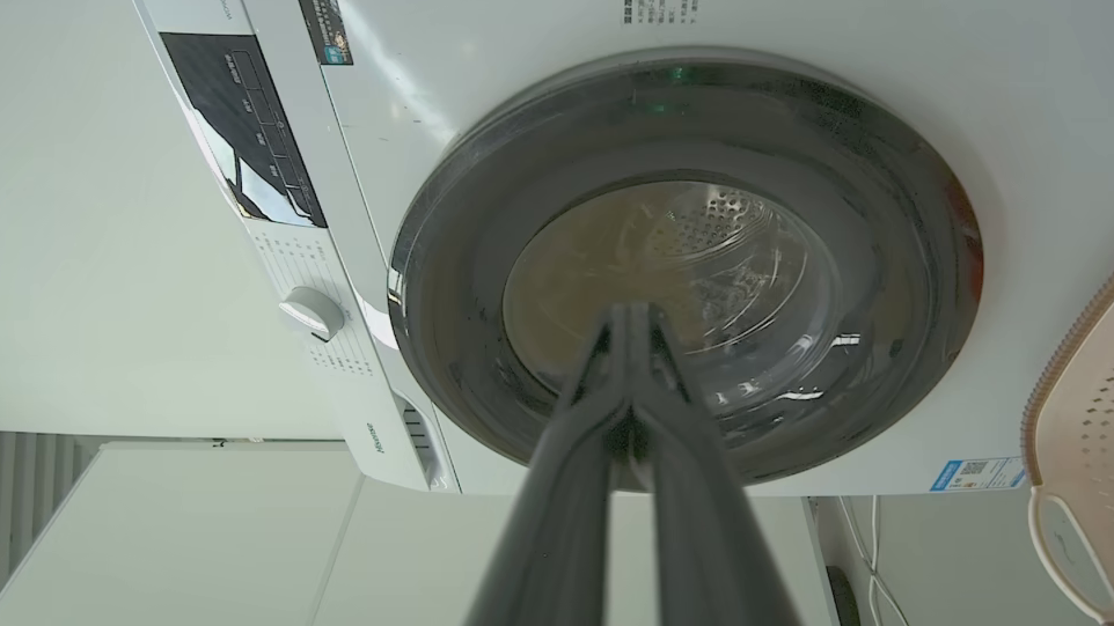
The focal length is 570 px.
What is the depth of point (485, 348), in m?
0.531
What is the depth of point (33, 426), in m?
1.488
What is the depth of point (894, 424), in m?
0.626
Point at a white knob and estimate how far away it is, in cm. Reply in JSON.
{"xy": [309, 306], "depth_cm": 51.7}
